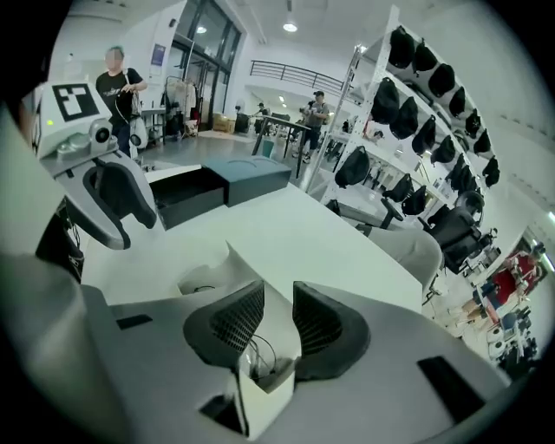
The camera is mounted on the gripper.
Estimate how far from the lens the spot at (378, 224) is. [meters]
0.891
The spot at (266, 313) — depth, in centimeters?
15.8
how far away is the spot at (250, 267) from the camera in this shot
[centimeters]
20.7
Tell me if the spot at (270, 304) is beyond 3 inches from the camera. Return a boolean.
True
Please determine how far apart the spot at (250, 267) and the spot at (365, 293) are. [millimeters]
227
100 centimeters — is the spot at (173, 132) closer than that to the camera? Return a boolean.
False
